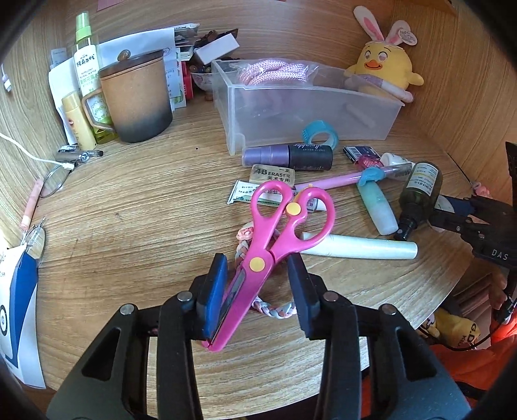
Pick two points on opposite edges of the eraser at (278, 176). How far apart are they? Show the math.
Physical size ~ 3.9 cm
Edges: (251, 173), (294, 178)
Size in pixels = sqrt((294 - 251)**2 + (178 - 173)**2) = 43 px
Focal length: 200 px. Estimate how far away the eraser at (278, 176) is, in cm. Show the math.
Depth = focal length * physical size / size in pixels = 200 * 3.9 / 43 = 18.1 cm
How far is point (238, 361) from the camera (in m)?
0.092
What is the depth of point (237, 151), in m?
0.208
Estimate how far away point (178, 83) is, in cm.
25.2
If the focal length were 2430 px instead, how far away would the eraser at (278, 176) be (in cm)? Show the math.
Depth = focal length * physical size / size in pixels = 2430 * 3.9 / 43 = 220.4 cm
